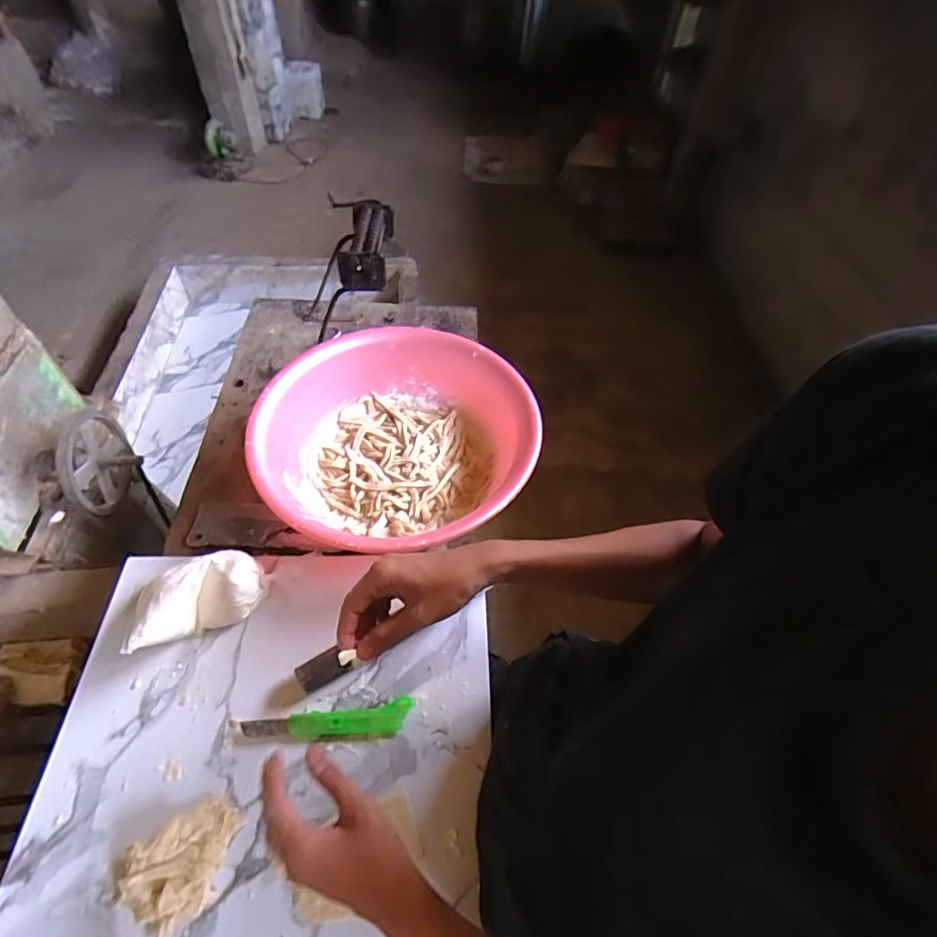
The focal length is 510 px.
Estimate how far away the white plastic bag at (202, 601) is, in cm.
64.5
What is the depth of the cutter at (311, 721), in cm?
59.2
